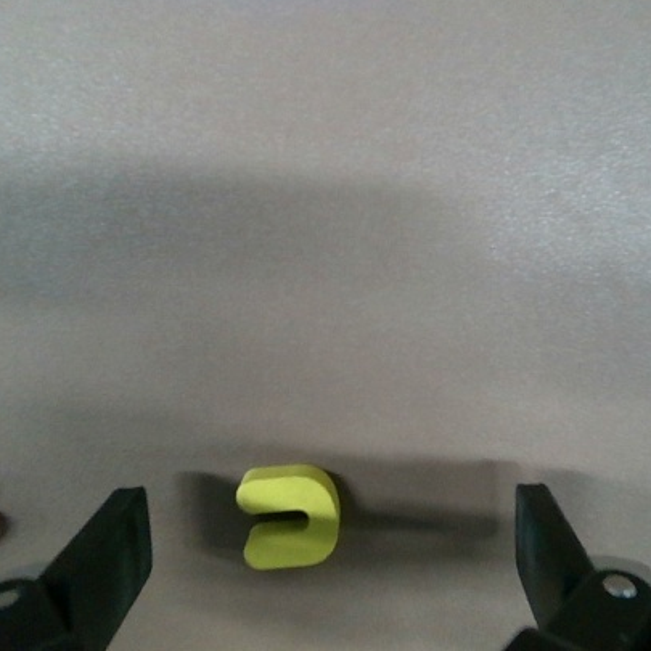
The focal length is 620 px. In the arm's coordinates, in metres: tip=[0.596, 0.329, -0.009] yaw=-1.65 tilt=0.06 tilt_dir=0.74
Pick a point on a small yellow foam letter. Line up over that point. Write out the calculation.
Small yellow foam letter: pixel (301, 489)
Where the gripper would land: (333, 494)
Error right in the image ≈ -0.007 m
Error up in the image ≈ 0.007 m
Image right, in the arm's axes = (cos(yaw), sin(yaw)) = (cos(-1.65), sin(-1.65)) = (-0.079, -0.997)
Image up, in the arm's axes = (-sin(yaw), cos(yaw)) = (0.997, -0.079)
Move = error right * image right + error up * image up = -0.007 * (-0.079, -0.997) + 0.007 * (0.997, -0.079) = (0.008, 0.006) m
Target = tip + move = (0.596, 0.329) + (0.008, 0.006) = (0.604, 0.335) m
Distance to move = sqrt(0.008^2 + 0.006^2) = 0.010 m
Lined up before the move (within 0.02 m)? 0.010 < 0.02, so yes
